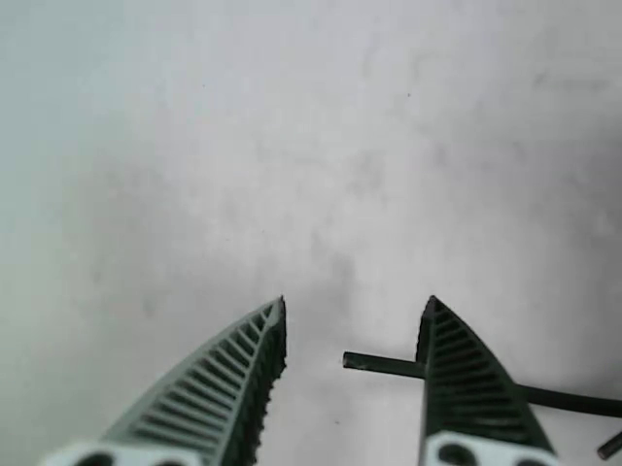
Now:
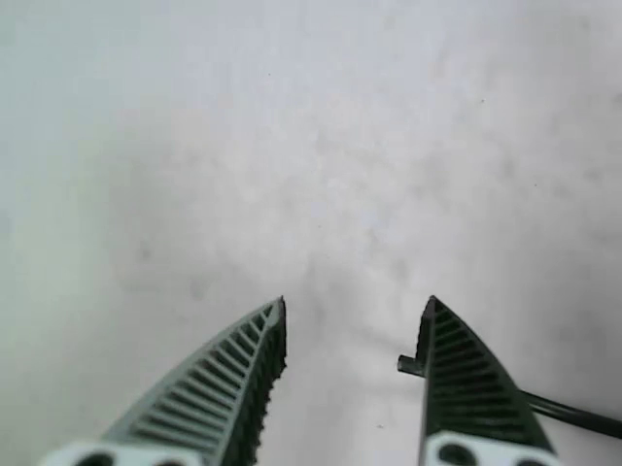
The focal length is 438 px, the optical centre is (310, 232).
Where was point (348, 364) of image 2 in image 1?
[303, 365]
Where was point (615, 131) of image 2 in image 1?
[539, 113]
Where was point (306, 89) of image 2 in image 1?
[243, 98]
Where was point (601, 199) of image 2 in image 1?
[529, 181]
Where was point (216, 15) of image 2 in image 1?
[150, 31]
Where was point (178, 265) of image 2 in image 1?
[131, 284]
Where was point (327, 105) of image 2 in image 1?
[264, 112]
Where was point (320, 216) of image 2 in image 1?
[266, 223]
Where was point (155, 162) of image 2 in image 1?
[101, 183]
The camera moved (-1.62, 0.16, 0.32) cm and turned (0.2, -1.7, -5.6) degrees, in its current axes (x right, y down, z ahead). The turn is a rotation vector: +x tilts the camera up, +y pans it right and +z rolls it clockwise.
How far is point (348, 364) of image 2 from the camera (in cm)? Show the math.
Match in image 1: (303, 365)
Lens distortion: small
Corrected for the turn = (303, 365) rotated by (-0.2, 1.7, 5.6) degrees = (303, 366)
Disparity in x = 303 - 348 = -45 px
Pixels from centre = 303 - 310 = -7 px
Depth = (focal length × move right - pixels from centre × move ahead) / disparity = (438 × (-1.62) - (-7) × 0.32) / (-45) = (-709.56 - (-2.24)) / (-45) = -707.32 / (-45) = 15.7 cm
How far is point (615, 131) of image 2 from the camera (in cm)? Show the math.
Match in image 1: (539, 113)
Lens distortion: small
Corrected for the turn = (539, 113) rotated by (-0.2, 1.7, 5.6) degrees = (566, 137)
Disparity in x = 566 - 615 = -49 px
Pixels from centre = 566 - 310 = 256 px
Depth = (focal length × move right - pixels from centre × move ahead) / disparity = (438 × (-1.62) - 256 × 0.32) / (-49) = (-709.56 - 81.92) / (-49) = -791.48 / (-49) = 16.2 cm
